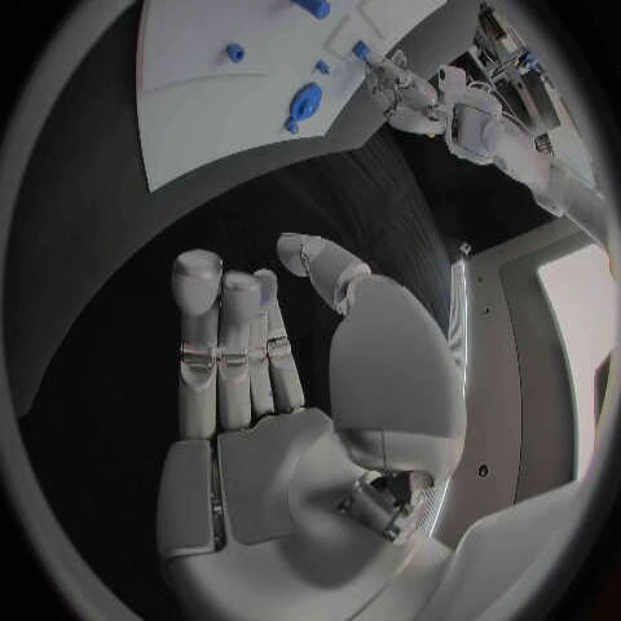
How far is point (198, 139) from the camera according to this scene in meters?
0.153

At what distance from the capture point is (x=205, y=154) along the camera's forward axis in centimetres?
18.3

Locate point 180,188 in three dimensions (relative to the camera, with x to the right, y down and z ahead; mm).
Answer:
(-189, -149, 202)

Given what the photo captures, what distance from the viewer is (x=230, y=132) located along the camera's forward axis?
184mm

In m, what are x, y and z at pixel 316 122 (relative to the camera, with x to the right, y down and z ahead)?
(0.024, -0.328, 0.299)

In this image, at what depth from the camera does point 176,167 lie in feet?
0.526

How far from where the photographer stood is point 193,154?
0.167m

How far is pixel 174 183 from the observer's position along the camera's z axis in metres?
0.185

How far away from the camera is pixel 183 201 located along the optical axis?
0.226 metres

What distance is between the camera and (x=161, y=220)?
211 mm

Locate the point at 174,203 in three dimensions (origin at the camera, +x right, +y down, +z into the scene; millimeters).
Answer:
(-208, -136, 213)

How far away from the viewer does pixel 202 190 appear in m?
0.246
